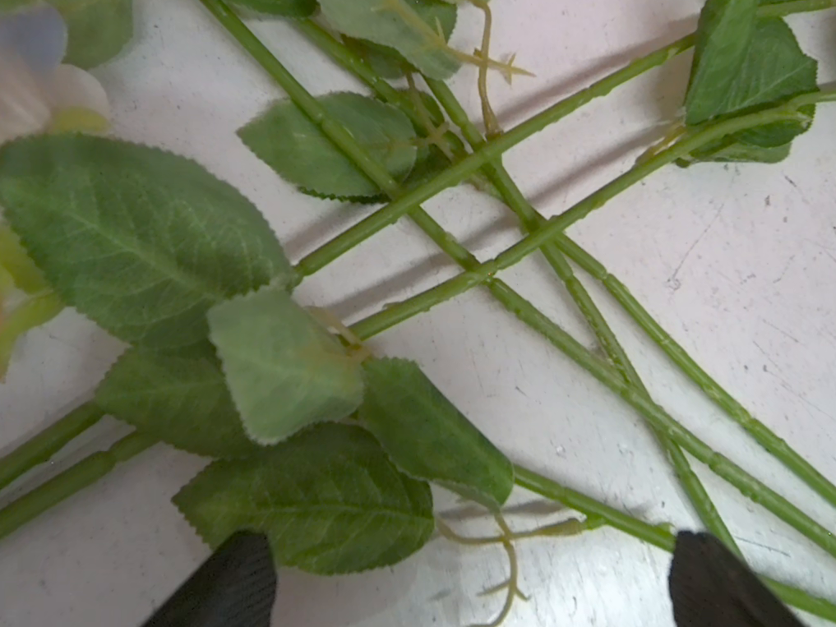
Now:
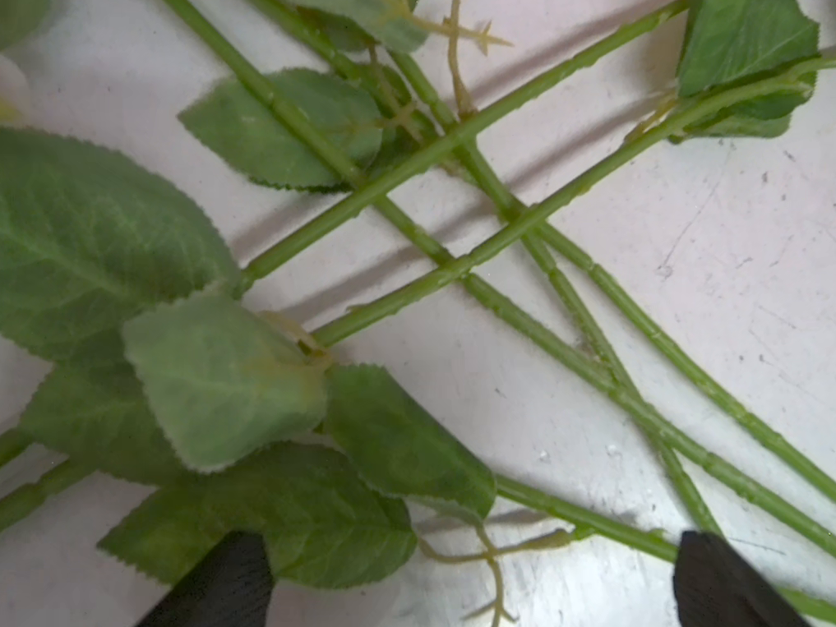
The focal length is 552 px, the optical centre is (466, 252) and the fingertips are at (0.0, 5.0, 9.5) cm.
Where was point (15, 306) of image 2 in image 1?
[98, 292]
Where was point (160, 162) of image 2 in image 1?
[222, 171]
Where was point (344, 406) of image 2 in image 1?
[377, 395]
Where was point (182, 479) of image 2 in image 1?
[236, 452]
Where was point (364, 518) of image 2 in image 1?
[389, 502]
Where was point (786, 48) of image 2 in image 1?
[786, 83]
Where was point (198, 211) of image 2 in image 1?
[258, 215]
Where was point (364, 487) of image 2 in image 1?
[393, 470]
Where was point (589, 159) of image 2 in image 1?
[602, 179]
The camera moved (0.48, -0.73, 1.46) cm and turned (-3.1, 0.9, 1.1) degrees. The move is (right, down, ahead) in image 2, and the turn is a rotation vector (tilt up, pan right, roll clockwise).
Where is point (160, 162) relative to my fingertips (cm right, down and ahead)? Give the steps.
Match in image 1: (222, 171)
Lens distortion: small
Corrected for the turn = (222, 171) rotated by (3.1, -0.9, -1.1) degrees = (207, 144)
Disparity in x = 207 - 160 = 47 px
Pixels from centre = 207 - 466 = -259 px
Depth = (focal length * move right - pixels from centre * move ahead) / disparity = (552 * 0.48 - (-259) * 1.46) / 47 = (264.96 - (-378.14)) / 47 = 643.1 / 47 = 13.7 cm
Right of the camera = (x - centre x) * depth / focal length = (160 - 466) * 13.7 / 552 = -7.6 cm
Down from the camera = (y - centre y) * depth / focal length = (162 - 252) * 13.7 / 552 = -2.2 cm
From the fingertips = (right, down, depth) - fingertips = (-7.6, -2.2, 13.7) - (0.0, 5.0, 9.5) = (-7.6, -7.2, 4.2) cm
Is that point where the fingertips would close? no
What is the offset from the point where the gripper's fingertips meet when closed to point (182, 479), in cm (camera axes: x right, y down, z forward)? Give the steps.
Match in image 1: (236, 452)
Lens distortion: small
Corrected for the turn = (236, 452) rotated by (3.1, -0.9, -1.1) degrees = (234, 424)
Disparity in y = 424 - 479 = -55 px
Pixels from centre = 424 - 252 = 172 px
Depth = (focal length * move down - pixels from centre * move ahead) / disparity = (552 * (-0.73) - 172 * 1.46) / (-55) = (-402.96 - 251.12) / (-55) = -654.08 / (-55) = 11.9 cm
Right of the camera ~ -6.1 cm
Down from the camera ~ 4.6 cm
From the fingertips = (right, down, depth) - fingertips = (-6.1, 4.6, 11.9) - (0.0, 5.0, 9.5) = (-6.1, -0.4, 2.4) cm
Is that point where the fingertips would close? no
